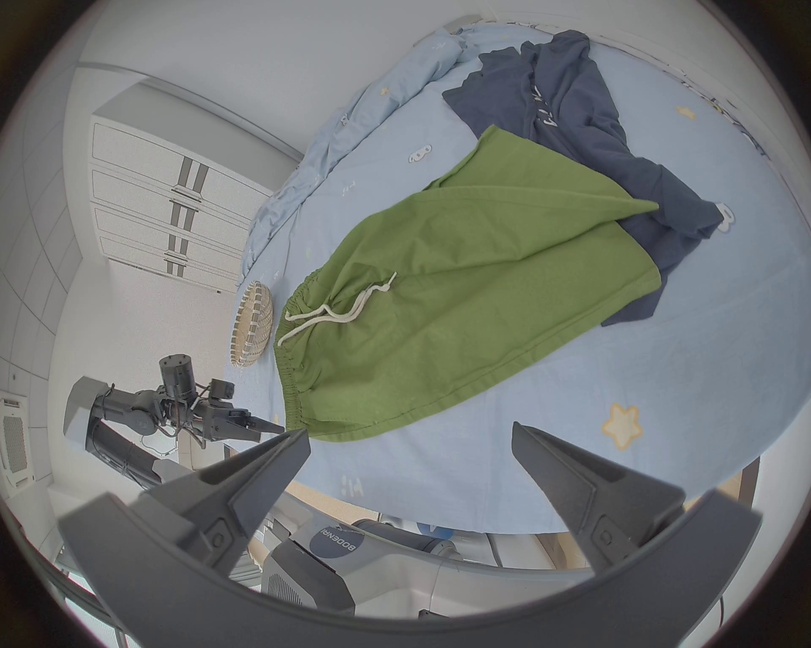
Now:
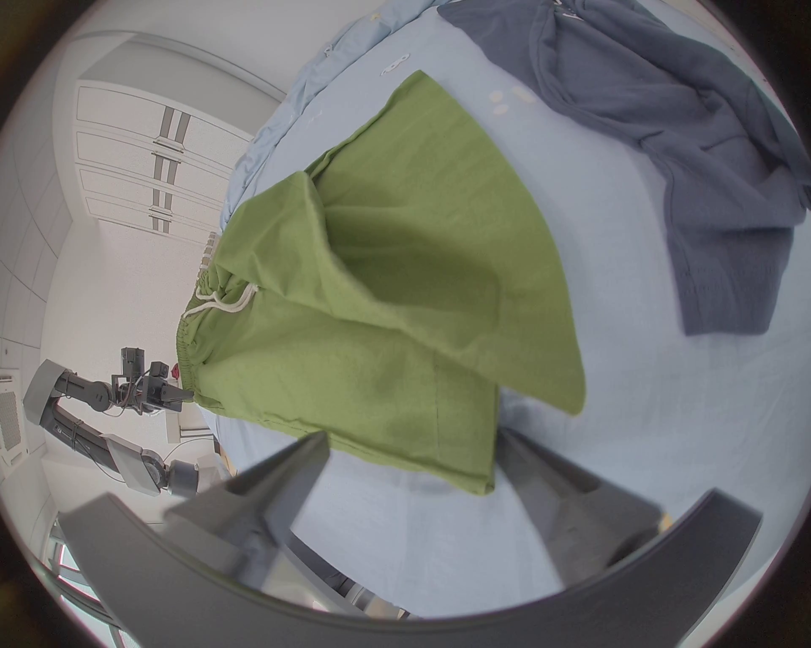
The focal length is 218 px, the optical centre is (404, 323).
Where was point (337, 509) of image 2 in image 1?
[432, 467]
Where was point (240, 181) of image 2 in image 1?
[265, 233]
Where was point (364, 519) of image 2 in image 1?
[455, 463]
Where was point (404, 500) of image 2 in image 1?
[482, 435]
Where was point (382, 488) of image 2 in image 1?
[467, 434]
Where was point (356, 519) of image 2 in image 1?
[449, 466]
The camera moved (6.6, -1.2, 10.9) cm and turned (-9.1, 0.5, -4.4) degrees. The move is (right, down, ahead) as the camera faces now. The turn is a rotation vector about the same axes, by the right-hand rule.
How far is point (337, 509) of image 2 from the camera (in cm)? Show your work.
In image 1: (432, 467)
Lens distortion: too large to triangulate
Depth ≈ 12.5 cm
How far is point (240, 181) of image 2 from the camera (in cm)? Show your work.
In image 1: (265, 233)
Lens distortion: too large to triangulate
Depth ≈ 68.0 cm
